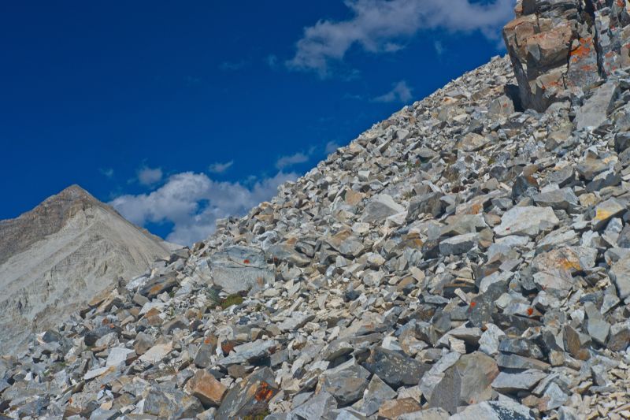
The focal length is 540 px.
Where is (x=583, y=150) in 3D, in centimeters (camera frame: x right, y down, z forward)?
(668, -149, 1347)

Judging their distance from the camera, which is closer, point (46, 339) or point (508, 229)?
point (508, 229)

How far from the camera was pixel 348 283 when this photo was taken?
13414mm

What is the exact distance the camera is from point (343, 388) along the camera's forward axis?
8672 millimetres

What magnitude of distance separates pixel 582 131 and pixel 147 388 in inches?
492

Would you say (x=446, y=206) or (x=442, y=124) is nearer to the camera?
(x=446, y=206)

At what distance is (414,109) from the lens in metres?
27.7

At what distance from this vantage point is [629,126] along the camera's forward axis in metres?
13.0

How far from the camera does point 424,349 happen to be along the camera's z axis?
8898 millimetres

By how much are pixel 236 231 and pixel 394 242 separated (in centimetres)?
838

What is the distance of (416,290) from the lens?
437 inches

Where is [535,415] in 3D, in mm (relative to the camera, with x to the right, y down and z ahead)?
(2634, 2459, 6465)

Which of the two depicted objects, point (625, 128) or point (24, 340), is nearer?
point (625, 128)

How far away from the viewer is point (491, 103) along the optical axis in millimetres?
21016

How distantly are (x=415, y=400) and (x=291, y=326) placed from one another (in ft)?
15.6

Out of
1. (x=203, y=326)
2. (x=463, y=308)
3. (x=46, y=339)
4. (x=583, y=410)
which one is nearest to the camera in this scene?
(x=583, y=410)

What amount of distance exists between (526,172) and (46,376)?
1366 centimetres

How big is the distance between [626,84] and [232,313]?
41.0 feet

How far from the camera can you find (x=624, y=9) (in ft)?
54.7

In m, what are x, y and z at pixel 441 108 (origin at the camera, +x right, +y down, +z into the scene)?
(5.71, -4.59, 24.41)

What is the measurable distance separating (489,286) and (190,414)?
19.6 feet

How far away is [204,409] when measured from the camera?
10.4m

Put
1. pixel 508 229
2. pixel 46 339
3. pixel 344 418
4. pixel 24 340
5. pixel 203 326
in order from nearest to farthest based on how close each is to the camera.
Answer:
pixel 344 418 < pixel 508 229 < pixel 203 326 < pixel 46 339 < pixel 24 340
